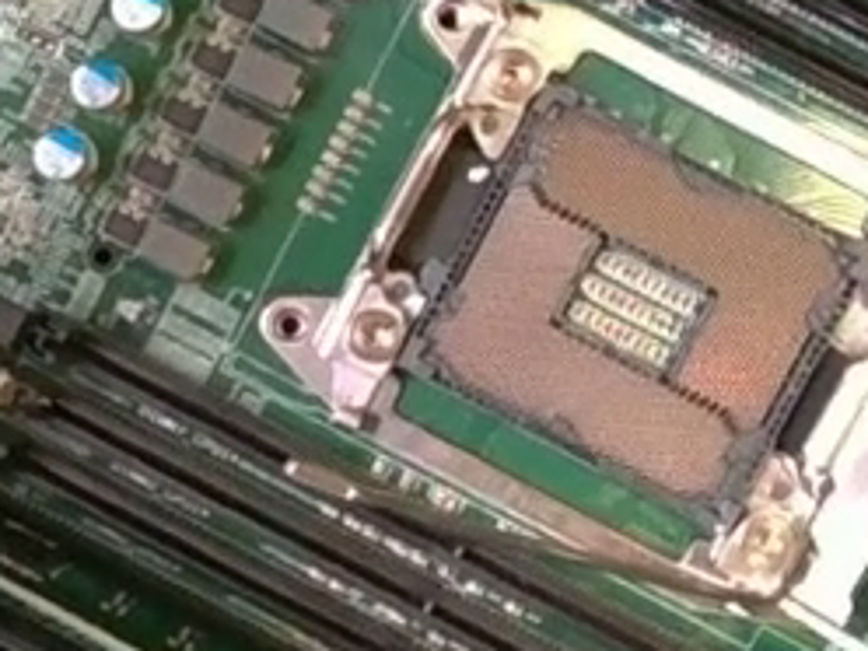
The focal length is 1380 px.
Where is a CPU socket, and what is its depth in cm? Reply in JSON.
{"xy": [733, 355], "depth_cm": 21.9}
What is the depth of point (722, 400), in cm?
21.9
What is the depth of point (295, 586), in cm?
22.4
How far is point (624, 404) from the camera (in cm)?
22.0
